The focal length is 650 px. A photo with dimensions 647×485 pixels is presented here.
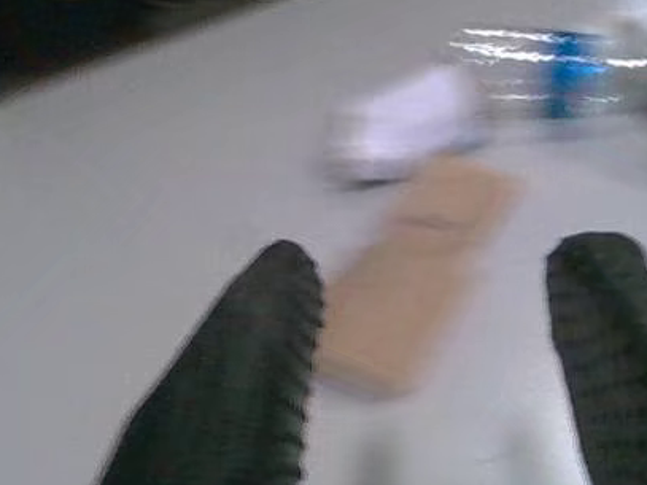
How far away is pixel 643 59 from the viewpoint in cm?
36.2

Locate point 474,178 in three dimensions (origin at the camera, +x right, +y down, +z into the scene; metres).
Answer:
(0.083, -0.035, 0.353)

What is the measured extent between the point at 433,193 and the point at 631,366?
0.932 ft

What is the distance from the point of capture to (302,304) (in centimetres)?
8.8

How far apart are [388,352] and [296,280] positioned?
176 millimetres

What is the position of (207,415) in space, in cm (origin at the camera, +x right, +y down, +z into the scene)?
(-1.1, 1.7, 6.5)

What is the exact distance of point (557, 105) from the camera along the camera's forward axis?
0.379m

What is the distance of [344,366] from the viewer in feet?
0.845

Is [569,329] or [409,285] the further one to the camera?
[409,285]

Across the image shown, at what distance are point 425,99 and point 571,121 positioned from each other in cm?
9.4

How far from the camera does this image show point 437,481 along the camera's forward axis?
206mm

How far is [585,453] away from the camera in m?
0.086

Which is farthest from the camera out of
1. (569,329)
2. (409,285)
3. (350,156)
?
(350,156)

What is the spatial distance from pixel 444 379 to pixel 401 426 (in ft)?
0.085

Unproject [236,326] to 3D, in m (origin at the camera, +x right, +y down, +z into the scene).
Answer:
(-0.010, 0.010, 0.077)

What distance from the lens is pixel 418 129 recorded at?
14.49 inches

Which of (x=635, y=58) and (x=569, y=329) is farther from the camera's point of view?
(x=635, y=58)

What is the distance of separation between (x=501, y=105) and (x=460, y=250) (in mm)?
129

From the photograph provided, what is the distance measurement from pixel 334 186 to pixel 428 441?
0.188 m

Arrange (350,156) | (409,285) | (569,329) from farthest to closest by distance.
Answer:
(350,156), (409,285), (569,329)

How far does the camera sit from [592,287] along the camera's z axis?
82mm

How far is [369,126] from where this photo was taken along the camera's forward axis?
0.367 m
